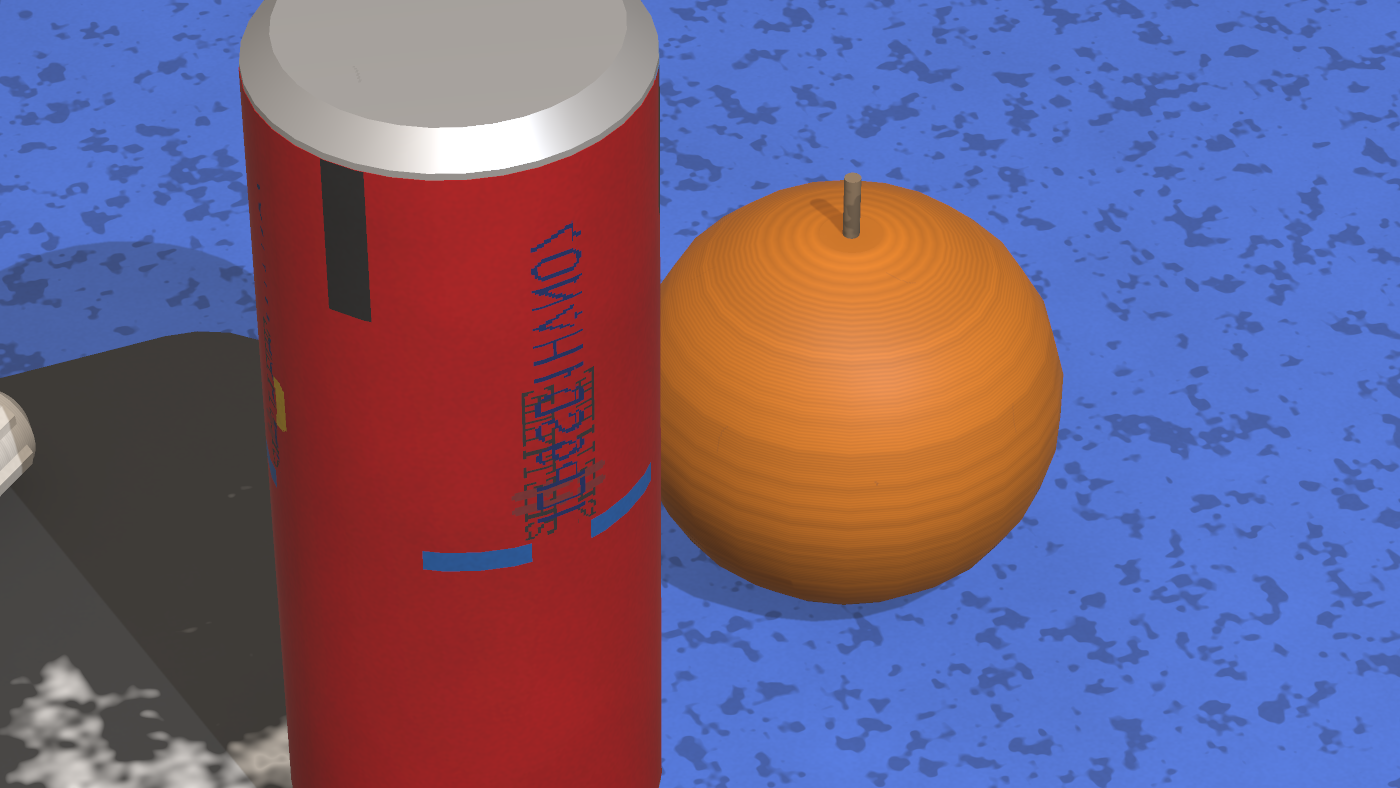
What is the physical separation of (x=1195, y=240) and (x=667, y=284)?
0.405 feet

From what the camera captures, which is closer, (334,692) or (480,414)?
(480,414)

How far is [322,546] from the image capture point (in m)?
0.603

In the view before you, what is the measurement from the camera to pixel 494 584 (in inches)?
23.56

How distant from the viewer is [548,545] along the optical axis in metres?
0.597

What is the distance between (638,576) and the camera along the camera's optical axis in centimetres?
61.6

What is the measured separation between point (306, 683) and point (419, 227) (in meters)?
0.090

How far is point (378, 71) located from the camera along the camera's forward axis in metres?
0.565

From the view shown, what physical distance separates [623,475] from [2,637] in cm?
12.8

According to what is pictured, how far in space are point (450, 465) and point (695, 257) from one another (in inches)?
3.97

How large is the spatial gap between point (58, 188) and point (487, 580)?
204mm

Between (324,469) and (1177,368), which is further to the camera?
(1177,368)

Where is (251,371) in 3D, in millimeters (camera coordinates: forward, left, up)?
(733, 72, 4)

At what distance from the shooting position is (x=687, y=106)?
795 mm

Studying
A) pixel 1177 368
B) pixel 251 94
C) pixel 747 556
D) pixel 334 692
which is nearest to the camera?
pixel 251 94

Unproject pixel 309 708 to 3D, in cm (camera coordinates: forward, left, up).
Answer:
(62.7, 5.4, -4.3)

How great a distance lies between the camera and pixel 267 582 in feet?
2.275

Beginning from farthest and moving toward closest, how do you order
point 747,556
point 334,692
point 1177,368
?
1. point 1177,368
2. point 747,556
3. point 334,692

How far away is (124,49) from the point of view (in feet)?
2.649

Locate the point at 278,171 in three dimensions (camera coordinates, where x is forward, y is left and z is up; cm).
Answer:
(56.8, 5.2, 2.8)

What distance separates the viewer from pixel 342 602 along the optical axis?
607mm

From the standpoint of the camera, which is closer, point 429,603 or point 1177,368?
point 429,603

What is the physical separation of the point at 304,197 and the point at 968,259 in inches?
5.35
